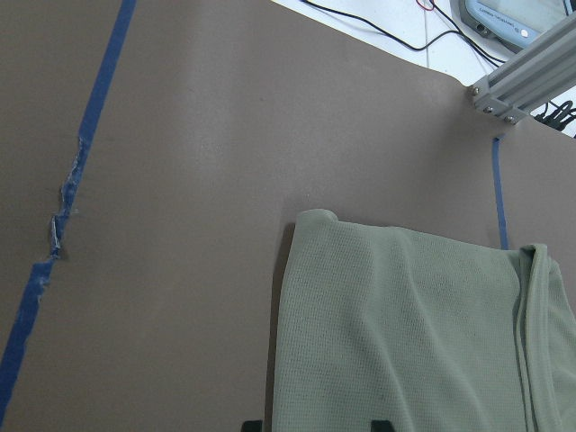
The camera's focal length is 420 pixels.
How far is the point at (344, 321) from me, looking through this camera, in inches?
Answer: 12.6
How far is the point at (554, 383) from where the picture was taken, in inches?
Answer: 15.4
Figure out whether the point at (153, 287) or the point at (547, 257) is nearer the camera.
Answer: point at (153, 287)
